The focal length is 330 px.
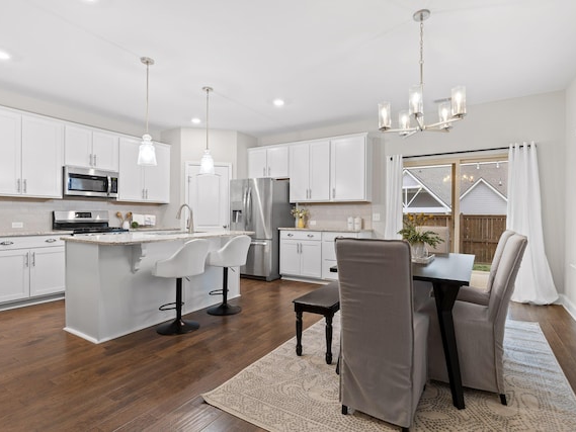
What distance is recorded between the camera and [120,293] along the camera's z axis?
3076 mm

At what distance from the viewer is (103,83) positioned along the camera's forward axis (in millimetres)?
4010

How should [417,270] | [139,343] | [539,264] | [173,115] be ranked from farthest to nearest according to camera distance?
[173,115]
[539,264]
[139,343]
[417,270]

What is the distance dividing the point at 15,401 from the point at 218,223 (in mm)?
4177

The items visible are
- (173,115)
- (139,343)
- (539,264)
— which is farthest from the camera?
(173,115)

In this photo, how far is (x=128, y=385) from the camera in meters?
2.18

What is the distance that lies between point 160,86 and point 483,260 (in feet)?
19.0

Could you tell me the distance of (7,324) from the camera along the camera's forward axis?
11.2ft

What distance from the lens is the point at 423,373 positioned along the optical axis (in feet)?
6.21

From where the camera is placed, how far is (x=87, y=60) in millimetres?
3412

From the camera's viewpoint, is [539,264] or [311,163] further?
[311,163]

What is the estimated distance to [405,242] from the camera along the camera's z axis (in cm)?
155

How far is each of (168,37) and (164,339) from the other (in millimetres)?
2688

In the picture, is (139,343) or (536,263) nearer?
(139,343)

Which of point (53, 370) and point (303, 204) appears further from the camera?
point (303, 204)

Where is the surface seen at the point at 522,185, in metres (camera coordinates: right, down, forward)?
(3.01, -0.39, 4.18)

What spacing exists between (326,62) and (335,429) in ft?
10.5

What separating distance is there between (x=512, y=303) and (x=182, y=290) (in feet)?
13.2

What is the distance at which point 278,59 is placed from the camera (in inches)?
133

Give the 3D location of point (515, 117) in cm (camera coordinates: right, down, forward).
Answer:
(302, -130, 433)

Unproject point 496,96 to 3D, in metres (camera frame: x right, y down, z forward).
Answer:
(2.74, -1.57, 4.29)

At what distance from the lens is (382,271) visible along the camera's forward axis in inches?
63.5

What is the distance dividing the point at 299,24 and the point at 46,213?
4.30m
